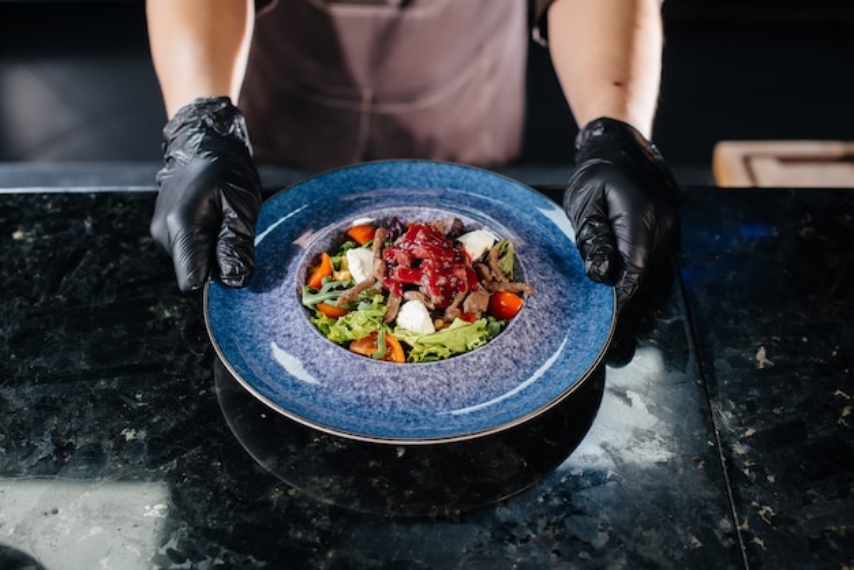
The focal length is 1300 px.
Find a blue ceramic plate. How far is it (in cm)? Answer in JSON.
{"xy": [409, 390], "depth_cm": 84.7}
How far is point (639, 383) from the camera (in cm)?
91.1
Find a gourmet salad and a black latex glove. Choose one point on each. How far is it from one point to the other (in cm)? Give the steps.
Gourmet salad: pixel (414, 289), depth ≈ 94.1 cm
Black latex glove: pixel (208, 195), depth ≈ 94.1 cm
Difference across the image ≈ 16.4 cm
Depth difference = 94.1 − 94.1 = 0.0 cm
Total distance = √(difference across the image² + depth difference²) = √(16.4² + 0.0²) = 16.4 cm
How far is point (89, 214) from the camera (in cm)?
103.8
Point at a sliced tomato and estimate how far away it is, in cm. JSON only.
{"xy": [373, 348], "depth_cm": 90.1}
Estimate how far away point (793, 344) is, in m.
0.942
